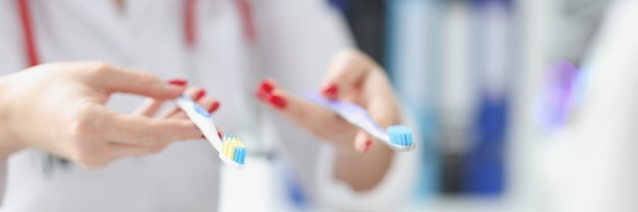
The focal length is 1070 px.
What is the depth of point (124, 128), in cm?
80.9
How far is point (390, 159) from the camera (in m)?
1.097
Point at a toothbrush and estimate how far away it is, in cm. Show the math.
Location: (367, 123)
Opposite edges: (308, 93), (415, 146)
Size in the image = √((415 − 308)² + (146 − 93)²) = 119 px
True size ≈ 10.0 cm
Depth = focal length × true size ÷ size in the image = 1070 × 10.0 ÷ 119 = 89.9 cm
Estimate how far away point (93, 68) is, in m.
0.836
